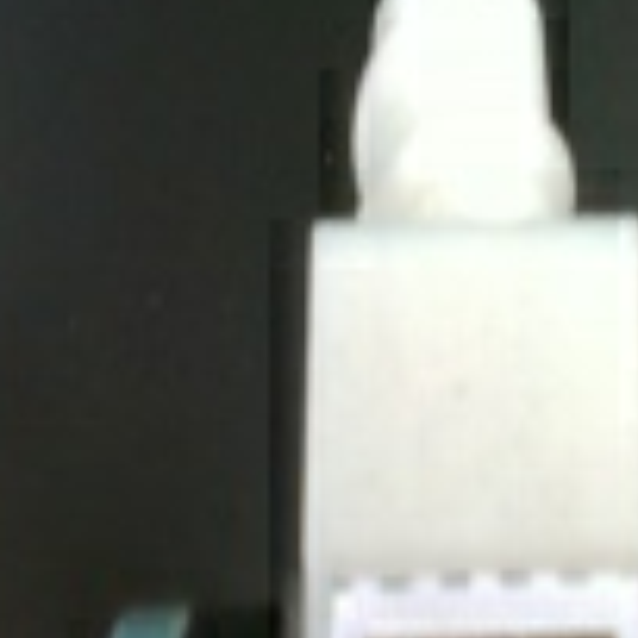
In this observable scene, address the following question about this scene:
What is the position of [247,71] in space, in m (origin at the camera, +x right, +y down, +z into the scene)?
(-0.014, -0.028, 0.198)

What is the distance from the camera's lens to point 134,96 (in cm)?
19.6

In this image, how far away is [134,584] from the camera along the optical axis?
16.7 centimetres

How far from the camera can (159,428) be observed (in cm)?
17.5

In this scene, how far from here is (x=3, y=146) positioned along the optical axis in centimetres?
19.2

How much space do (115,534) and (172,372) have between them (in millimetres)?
19

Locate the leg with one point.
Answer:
(484, 347)

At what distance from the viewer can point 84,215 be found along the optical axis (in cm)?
18.8

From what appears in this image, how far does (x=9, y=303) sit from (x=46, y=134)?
21 millimetres

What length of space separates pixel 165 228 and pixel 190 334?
1.4 centimetres

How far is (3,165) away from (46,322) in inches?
0.86

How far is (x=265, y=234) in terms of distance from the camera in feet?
0.612

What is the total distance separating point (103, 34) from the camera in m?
0.200

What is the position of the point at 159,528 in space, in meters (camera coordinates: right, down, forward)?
(-0.026, 0.019, 0.170)

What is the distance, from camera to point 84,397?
0.580 ft
